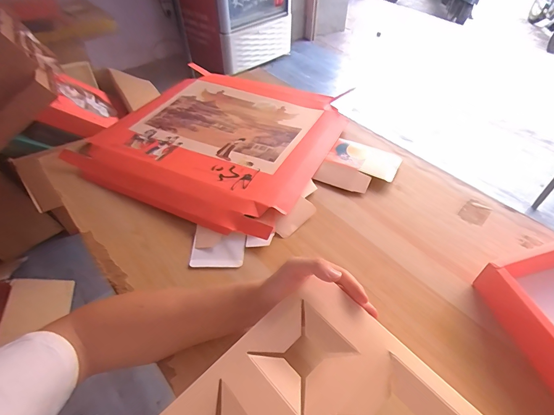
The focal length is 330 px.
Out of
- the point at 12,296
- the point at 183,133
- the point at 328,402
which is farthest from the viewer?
the point at 12,296

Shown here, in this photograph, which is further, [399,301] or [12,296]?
[12,296]

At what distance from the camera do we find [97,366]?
1.307 ft

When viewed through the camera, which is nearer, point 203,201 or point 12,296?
point 203,201

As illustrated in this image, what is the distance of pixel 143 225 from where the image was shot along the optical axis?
60.1 centimetres

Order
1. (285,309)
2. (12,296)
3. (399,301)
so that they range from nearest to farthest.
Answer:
(285,309) → (399,301) → (12,296)

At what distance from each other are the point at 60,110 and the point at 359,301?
1099 millimetres

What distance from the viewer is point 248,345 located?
0.371 metres

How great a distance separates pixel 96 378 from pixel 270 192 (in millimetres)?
878

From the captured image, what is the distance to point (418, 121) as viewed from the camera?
1.972 meters

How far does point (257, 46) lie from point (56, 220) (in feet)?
5.285

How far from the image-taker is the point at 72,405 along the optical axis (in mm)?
990

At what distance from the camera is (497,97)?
2.326m

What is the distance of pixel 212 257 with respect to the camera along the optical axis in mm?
540

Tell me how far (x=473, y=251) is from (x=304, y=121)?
0.421 m

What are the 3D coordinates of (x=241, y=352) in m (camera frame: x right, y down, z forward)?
(-0.040, 0.161, 0.368)

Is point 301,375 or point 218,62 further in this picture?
point 218,62

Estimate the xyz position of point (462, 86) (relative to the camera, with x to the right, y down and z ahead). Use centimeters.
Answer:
(137.0, -89.7, 244.8)

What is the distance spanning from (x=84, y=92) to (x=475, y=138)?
195.4 cm

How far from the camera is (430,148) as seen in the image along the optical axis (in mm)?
1899

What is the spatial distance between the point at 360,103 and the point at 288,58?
0.787m

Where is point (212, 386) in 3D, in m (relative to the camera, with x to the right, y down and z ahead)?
(-0.068, 0.189, 0.351)

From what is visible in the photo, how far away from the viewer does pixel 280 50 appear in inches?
94.93
